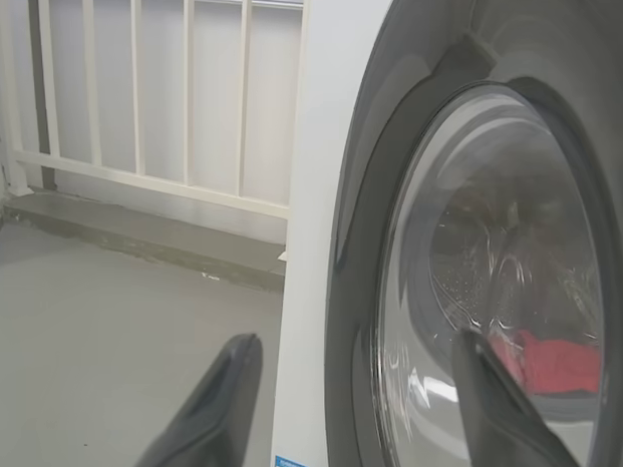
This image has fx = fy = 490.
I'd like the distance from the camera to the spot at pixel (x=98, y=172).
The distance between the camera and the spot at pixel (x=98, y=172) comes out to 1.95 metres.

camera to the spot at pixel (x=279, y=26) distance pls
The depth of the spot at pixel (x=279, y=26) is 1.56 metres.

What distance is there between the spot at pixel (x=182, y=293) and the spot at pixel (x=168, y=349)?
Measured in 3D, the distance from the spot at pixel (x=182, y=293) to the spot at pixel (x=168, y=349) is 0.37 metres.

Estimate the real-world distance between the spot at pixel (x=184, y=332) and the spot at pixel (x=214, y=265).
The direct distance between the spot at pixel (x=184, y=332) and the spot at pixel (x=214, y=265) works out to 0.44 metres.

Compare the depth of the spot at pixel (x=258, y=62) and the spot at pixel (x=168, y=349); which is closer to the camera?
Checking the spot at pixel (x=258, y=62) against the spot at pixel (x=168, y=349), the one with less depth is the spot at pixel (x=168, y=349).

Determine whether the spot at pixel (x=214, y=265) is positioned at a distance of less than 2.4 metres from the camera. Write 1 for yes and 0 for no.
1

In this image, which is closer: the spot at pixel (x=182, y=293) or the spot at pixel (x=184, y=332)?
Depth-wise, of the spot at pixel (x=182, y=293) and the spot at pixel (x=184, y=332), the nearer is the spot at pixel (x=184, y=332).

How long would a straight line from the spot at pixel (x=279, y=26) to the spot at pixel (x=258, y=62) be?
The spot at pixel (x=258, y=62) lies at a distance from the spot at pixel (x=279, y=26) of about 0.13 metres.

